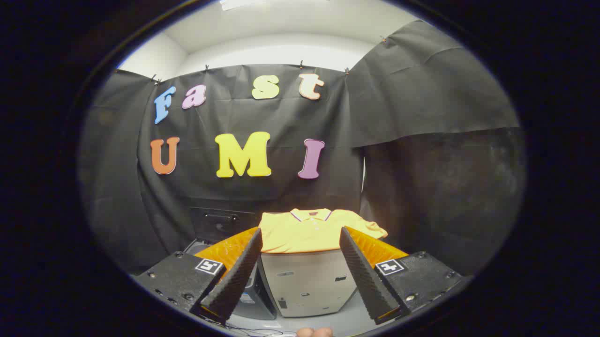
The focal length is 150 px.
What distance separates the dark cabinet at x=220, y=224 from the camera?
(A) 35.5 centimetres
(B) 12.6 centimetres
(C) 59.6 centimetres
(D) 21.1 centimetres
C
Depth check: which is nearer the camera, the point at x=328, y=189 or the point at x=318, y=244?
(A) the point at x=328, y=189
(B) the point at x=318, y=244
B
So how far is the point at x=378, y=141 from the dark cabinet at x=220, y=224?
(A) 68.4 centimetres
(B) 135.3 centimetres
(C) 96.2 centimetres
C
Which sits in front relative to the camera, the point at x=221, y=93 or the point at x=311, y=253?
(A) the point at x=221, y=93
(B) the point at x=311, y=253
B
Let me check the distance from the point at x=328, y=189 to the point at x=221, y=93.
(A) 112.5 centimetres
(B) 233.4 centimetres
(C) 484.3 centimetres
A
